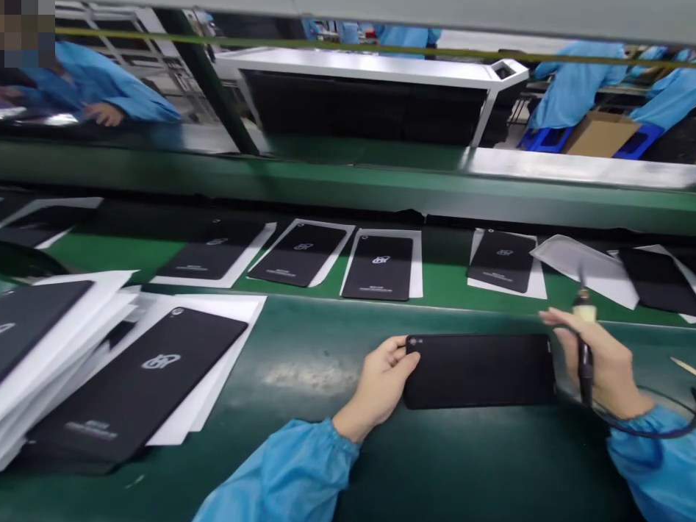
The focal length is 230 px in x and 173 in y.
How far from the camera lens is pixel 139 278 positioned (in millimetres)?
555

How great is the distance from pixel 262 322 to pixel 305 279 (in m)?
0.12

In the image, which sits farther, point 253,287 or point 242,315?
point 253,287

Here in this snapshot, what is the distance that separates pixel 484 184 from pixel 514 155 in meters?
1.70

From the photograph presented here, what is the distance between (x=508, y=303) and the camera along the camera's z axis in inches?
14.80

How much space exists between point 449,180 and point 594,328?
61.4cm

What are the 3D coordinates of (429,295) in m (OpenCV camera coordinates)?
(0.155, 0.087, 0.422)

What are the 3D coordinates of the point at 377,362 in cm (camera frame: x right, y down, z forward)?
(3.9, 17.5, 30.6)

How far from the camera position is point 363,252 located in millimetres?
523

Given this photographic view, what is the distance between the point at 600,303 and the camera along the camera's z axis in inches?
13.86

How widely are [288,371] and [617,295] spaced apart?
0.64m

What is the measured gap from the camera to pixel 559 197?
53.8 centimetres

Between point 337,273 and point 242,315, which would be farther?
point 337,273

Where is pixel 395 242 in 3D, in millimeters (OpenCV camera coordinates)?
(111, -55, 529)

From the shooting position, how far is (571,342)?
22.4cm

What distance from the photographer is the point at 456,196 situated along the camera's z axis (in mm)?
585

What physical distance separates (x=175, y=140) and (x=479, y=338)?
150.6cm

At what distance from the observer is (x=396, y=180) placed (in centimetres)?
66.2

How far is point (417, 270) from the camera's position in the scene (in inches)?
18.45

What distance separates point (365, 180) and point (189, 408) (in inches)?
27.12
